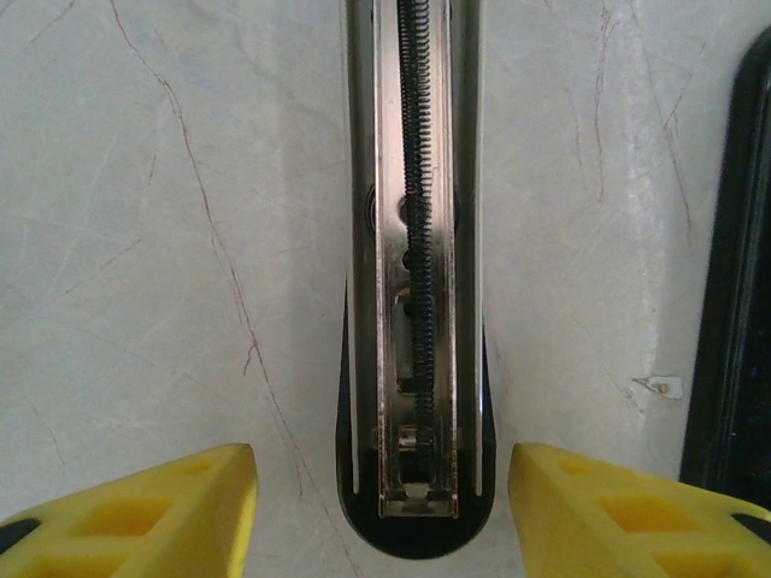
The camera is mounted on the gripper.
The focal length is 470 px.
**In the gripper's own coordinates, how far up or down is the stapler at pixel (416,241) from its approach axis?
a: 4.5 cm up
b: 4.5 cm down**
a

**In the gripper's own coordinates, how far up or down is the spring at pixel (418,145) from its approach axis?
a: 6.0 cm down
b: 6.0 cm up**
b

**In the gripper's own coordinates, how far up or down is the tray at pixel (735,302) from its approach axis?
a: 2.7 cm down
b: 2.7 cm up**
b

